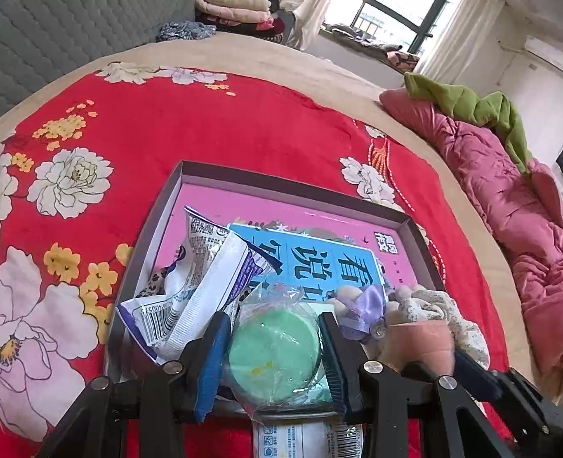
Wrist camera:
Q: What depth does the camera see the spot at (134,68) at? Round it.
A: 41 cm, roughly.
Q: Tell me the distance between the camera and the spot at (281,112). Round it.
A: Approximately 44 cm.
Q: How far away does the spot at (219,240) sit from the point where this was shot? Round it.
A: Its depth is about 15 cm.
Q: What's the z-distance of the spot at (199,331) from the camera? Round it.
A: 11 cm from the camera.
